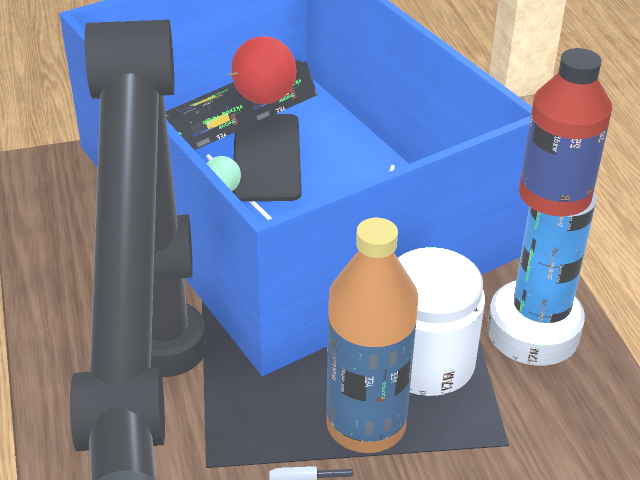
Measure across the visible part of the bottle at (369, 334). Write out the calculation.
Real span ≈ 6.6 cm
Edge pixels: (328, 333), (414, 337)
Apparent span = √((414 - 328)² + (337 - 333)²) = 86 px
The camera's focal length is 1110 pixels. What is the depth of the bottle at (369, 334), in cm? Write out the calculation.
Distance = focal length · real span / apparent span = 1110 · 6.6 / 86 = 85.2 cm
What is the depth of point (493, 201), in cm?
102.6
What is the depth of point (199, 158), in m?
0.944
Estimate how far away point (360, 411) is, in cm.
88.9
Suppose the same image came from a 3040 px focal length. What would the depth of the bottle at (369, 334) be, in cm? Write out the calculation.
Distance = focal length · real span / apparent span = 3040 · 6.6 / 86 = 233.3 cm
